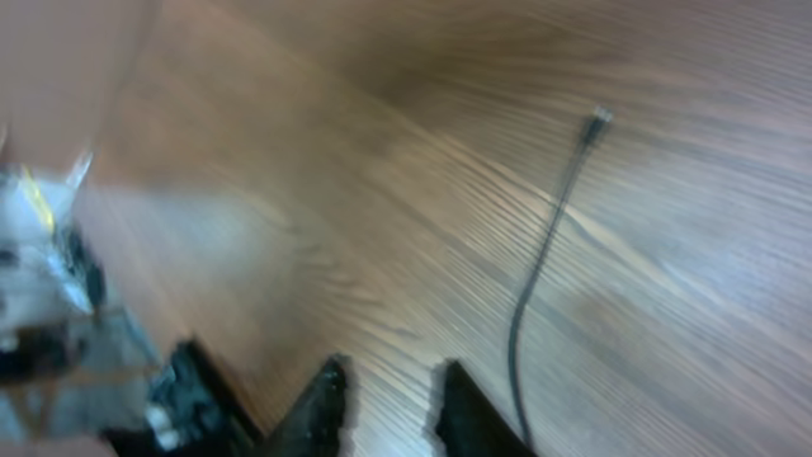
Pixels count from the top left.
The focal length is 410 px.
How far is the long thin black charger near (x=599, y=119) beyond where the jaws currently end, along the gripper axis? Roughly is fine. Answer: Roughly 25 centimeters ahead of the tips.
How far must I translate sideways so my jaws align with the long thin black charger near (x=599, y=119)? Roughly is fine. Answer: It comes to 15 centimeters right.
